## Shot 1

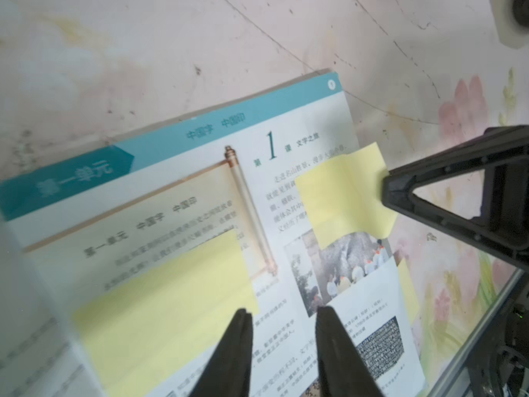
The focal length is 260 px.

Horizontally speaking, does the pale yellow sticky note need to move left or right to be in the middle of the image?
right
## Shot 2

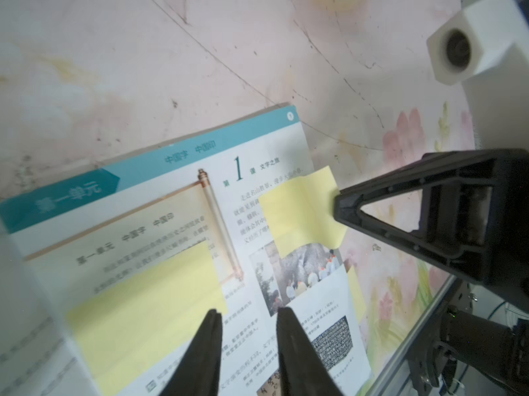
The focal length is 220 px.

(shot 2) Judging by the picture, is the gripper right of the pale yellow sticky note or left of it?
right
